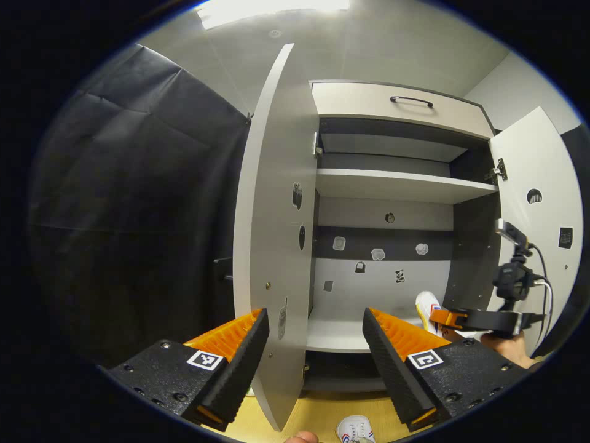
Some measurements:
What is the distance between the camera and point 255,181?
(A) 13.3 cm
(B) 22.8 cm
A
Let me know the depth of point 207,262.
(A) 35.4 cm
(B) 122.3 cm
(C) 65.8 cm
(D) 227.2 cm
C
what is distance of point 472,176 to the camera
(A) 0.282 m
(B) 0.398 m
B
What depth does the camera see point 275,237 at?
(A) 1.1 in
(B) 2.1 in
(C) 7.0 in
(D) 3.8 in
C
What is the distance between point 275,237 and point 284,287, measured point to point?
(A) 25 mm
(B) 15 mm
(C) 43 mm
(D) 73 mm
D
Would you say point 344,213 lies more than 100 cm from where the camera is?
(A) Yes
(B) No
B
